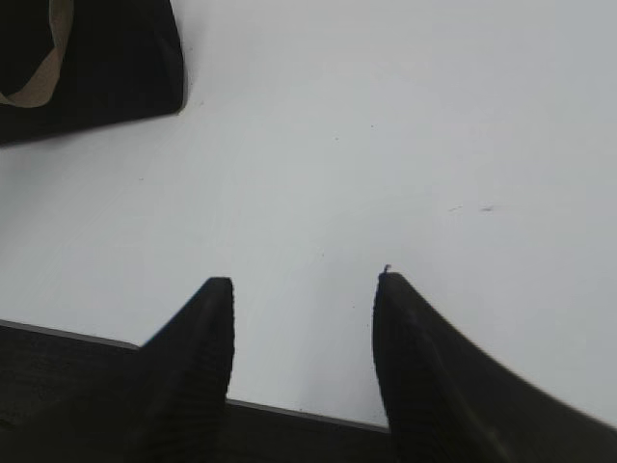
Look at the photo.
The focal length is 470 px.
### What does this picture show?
It shows your two dark gripper fingers in front of a nearly empty white surface, with part of a black object in the upper left corner.

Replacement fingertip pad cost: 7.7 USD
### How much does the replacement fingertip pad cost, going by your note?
7.7 USD

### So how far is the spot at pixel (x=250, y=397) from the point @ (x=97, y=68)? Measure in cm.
~29.0 centimetres

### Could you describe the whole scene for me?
A plain white surface with a few small dark marks fills most of the view. A black object with a tan strap-like strip is partly visible in the top left corner. Two dark gripper fingers reach in from the bottom, where the surface's edge meets a dark area.

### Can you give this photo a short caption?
Dark gripper fingers over a mostly bare white surface.

